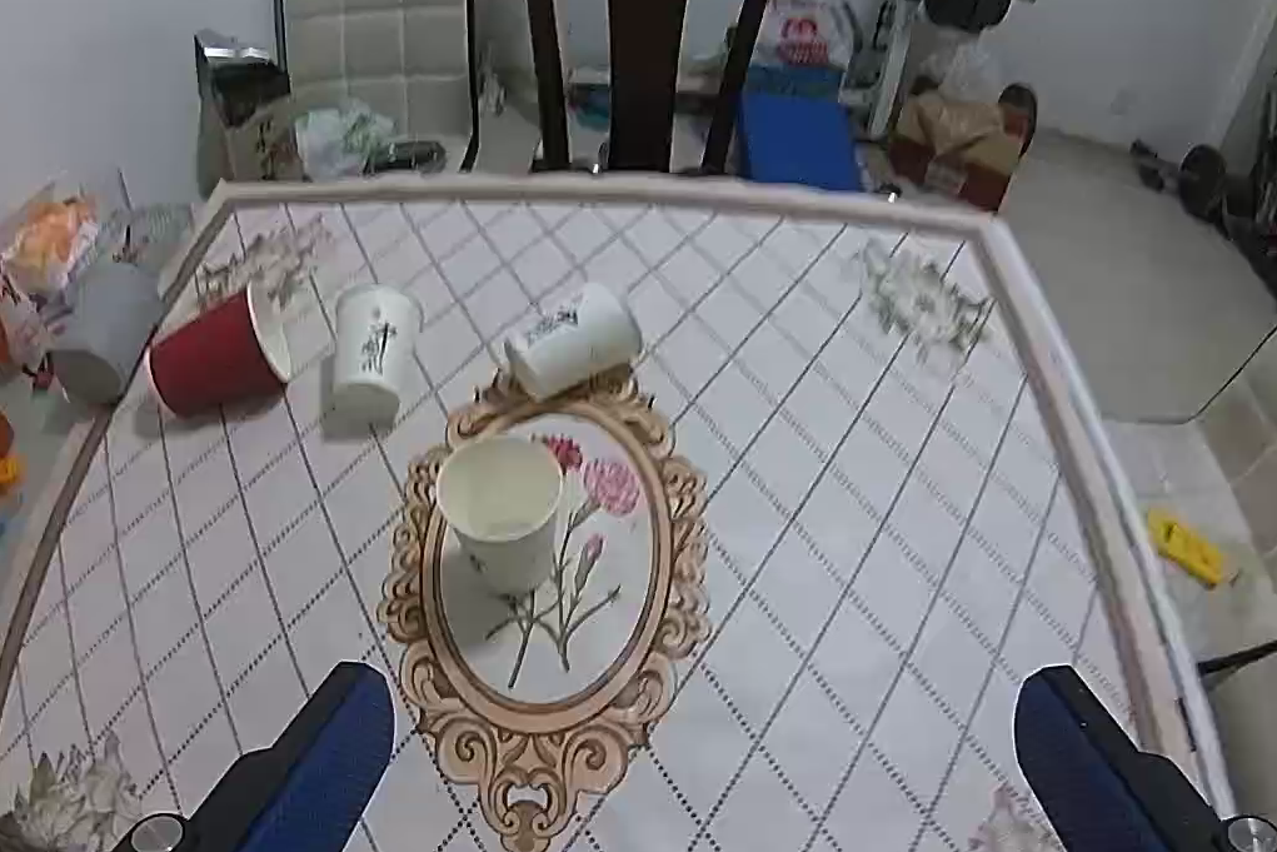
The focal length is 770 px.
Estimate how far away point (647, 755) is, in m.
0.43
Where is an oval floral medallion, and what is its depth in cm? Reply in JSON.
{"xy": [537, 694], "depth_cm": 44.8}
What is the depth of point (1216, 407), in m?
1.04
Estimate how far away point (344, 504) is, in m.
0.52
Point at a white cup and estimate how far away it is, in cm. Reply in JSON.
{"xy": [579, 339], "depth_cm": 56.6}
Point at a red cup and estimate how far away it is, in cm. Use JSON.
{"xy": [232, 355], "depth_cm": 51.6}
